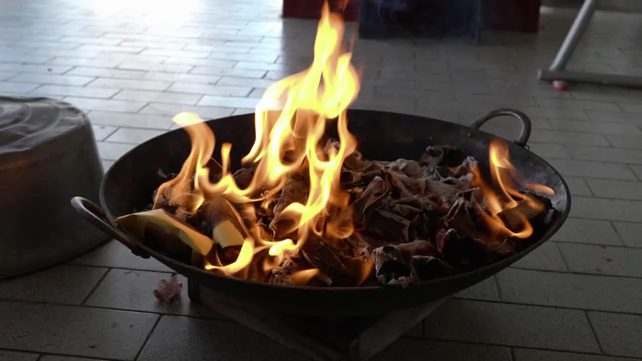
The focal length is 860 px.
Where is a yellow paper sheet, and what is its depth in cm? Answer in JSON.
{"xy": [168, 225], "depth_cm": 104.5}
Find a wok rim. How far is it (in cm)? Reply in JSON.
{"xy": [352, 289], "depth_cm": 93.3}
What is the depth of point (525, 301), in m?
1.276
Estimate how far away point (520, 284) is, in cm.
131.8
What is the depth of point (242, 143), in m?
1.294
